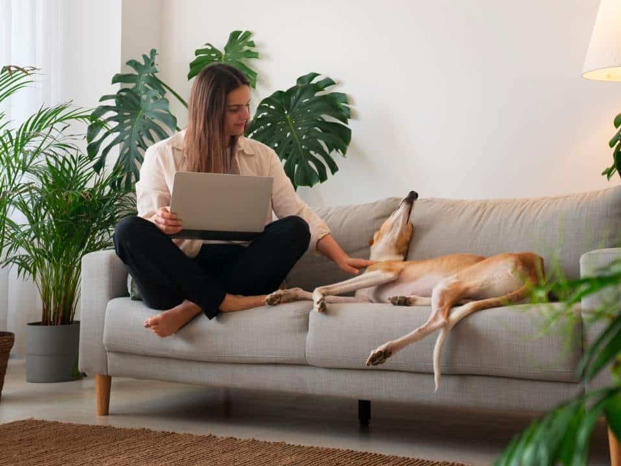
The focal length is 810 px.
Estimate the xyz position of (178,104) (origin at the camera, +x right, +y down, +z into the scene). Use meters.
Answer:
(-0.75, -0.73, 4.62)

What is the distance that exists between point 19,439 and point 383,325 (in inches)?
43.5

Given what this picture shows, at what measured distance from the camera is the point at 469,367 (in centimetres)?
215

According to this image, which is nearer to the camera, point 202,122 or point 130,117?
point 202,122

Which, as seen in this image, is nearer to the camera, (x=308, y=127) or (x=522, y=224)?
(x=522, y=224)

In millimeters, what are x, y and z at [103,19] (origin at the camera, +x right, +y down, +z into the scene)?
(-1136, -1172, 4492)

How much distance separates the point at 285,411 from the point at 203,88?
3.85ft

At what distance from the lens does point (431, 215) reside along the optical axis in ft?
9.71

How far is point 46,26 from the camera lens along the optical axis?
4.37 meters

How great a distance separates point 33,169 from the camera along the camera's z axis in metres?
3.63

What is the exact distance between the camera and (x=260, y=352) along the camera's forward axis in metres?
2.49

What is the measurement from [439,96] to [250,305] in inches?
67.5

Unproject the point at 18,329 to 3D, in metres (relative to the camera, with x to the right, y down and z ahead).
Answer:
(-1.50, 0.49, 4.21)

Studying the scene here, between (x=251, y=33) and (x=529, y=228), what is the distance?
225cm

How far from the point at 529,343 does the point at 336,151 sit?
2.17 metres

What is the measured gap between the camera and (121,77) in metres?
4.19

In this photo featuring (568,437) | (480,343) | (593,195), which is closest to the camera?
(568,437)

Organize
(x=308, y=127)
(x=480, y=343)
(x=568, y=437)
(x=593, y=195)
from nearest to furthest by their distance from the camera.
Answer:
1. (x=568, y=437)
2. (x=480, y=343)
3. (x=593, y=195)
4. (x=308, y=127)

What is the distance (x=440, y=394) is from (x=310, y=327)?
0.44 metres

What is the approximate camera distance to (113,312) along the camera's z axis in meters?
2.83

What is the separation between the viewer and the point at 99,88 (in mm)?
4454

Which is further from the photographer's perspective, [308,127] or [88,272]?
[308,127]

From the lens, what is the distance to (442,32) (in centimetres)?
381
